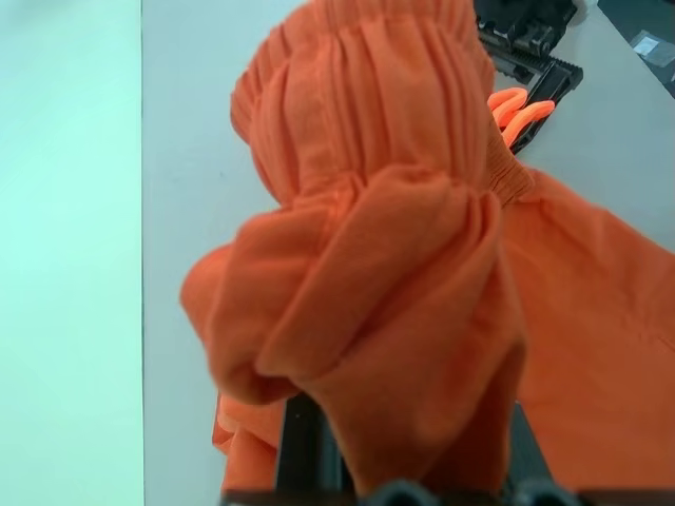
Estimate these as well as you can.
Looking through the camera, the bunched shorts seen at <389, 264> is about 71 mm away.
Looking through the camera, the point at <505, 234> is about 204 mm away.
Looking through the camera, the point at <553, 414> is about 164 mm away.
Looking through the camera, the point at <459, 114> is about 84 mm away.
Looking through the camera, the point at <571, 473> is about 154 mm away.
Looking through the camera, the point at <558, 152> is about 274 mm away.
